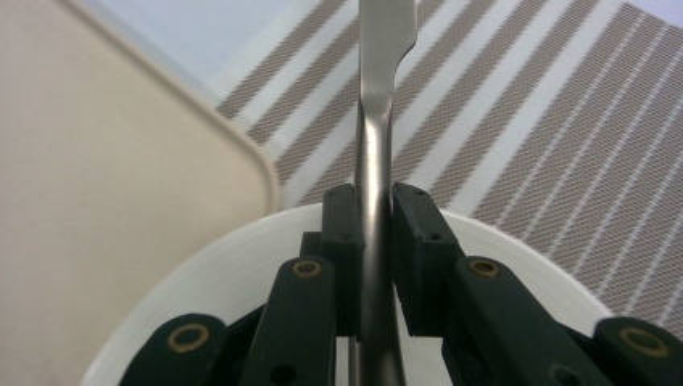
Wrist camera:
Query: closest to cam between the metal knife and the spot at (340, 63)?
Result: the metal knife
